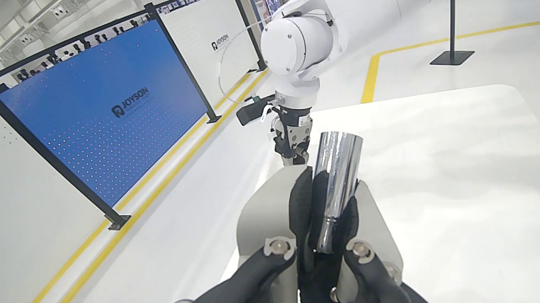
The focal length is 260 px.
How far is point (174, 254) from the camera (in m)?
1.51
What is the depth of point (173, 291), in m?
1.30
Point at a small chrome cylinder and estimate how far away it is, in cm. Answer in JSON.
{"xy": [334, 182], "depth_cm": 10.8}
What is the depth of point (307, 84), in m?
0.42
